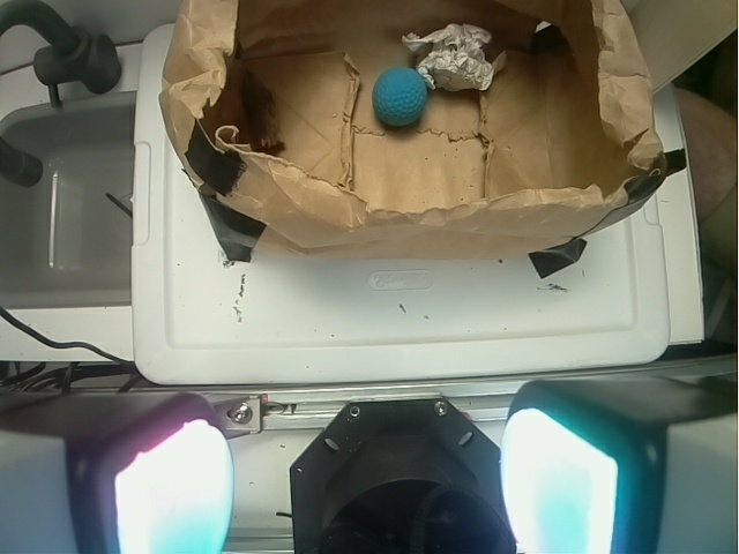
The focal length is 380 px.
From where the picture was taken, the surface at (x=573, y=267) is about 0.28 metres away.
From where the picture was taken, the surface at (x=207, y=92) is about 0.18 metres away.
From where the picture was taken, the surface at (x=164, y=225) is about 0.29 metres away.
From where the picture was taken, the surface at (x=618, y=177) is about 0.20 metres away.
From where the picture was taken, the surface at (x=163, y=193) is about 0.29 metres away.
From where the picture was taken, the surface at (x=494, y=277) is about 0.28 metres away.
